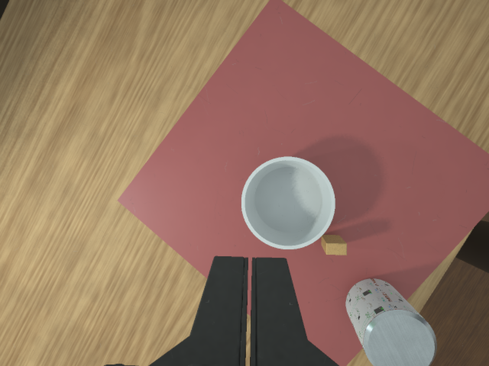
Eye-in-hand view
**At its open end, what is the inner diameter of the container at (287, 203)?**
4.2 in

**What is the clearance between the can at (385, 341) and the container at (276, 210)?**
3.7 in

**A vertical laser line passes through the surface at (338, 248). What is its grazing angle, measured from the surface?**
90 deg

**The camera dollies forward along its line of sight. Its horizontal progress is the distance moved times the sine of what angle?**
8 deg

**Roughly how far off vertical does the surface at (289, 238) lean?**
7 deg

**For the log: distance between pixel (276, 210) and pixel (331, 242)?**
3.6 in

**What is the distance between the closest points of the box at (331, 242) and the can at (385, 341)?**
2.2 in

